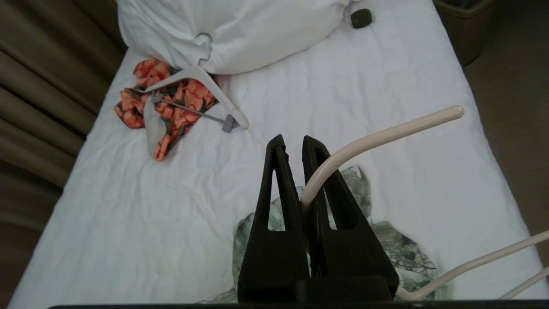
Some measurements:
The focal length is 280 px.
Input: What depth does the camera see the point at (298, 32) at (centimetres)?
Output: 75.3
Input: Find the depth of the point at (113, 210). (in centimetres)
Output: 76.8
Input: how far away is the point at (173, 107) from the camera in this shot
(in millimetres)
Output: 856
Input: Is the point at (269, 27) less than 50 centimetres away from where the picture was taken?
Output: no
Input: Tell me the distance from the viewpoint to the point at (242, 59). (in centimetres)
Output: 79.4
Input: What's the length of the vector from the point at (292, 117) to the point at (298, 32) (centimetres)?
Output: 24.5
